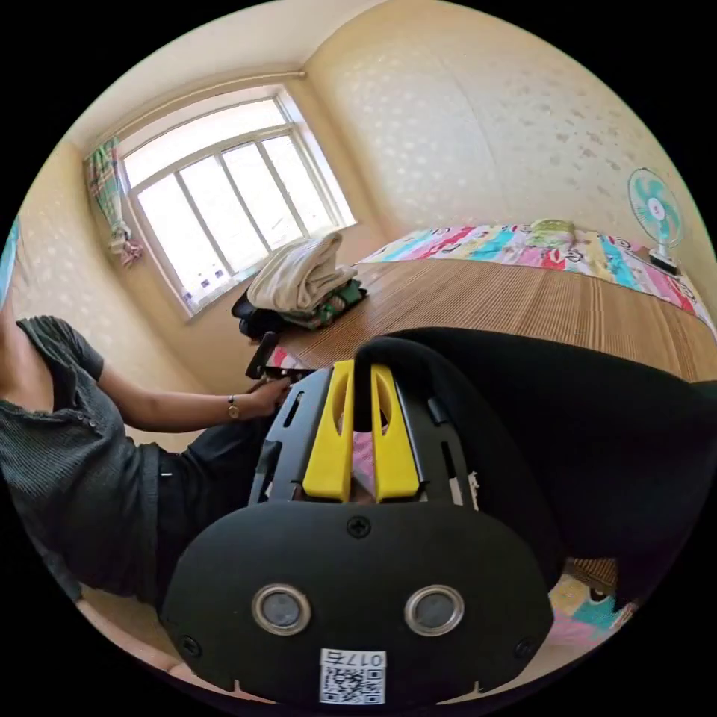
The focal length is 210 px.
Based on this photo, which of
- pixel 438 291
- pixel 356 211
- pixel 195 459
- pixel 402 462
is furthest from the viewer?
pixel 356 211

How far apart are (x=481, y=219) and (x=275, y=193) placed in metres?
1.74

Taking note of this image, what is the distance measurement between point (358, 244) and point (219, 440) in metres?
1.95

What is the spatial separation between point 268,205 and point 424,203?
134.8cm

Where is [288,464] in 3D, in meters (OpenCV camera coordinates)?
(-0.024, 0.034, 0.065)

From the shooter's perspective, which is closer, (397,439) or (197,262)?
(397,439)

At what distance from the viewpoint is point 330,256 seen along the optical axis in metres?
0.65

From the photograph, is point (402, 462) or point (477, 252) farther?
point (477, 252)

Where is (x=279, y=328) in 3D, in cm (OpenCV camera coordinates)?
(-34.0, -16.1, 85.1)

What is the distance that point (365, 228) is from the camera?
178.2 cm

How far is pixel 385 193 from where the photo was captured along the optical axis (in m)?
1.53

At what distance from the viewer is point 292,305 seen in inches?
23.49

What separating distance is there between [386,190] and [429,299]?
5.396ft

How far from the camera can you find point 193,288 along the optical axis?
1300 mm

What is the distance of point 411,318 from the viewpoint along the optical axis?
55.7 centimetres

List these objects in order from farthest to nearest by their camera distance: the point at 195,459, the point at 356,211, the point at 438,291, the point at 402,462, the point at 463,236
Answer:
1. the point at 356,211
2. the point at 463,236
3. the point at 438,291
4. the point at 195,459
5. the point at 402,462

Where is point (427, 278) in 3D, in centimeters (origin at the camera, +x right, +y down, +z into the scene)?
(25.8, -32.7, 72.7)

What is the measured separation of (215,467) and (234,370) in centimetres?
148.2

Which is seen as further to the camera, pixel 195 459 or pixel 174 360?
pixel 174 360

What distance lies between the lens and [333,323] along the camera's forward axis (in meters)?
0.72

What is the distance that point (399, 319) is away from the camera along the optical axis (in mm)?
579

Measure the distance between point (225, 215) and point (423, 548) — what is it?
2.14 metres

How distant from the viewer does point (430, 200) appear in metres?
1.29
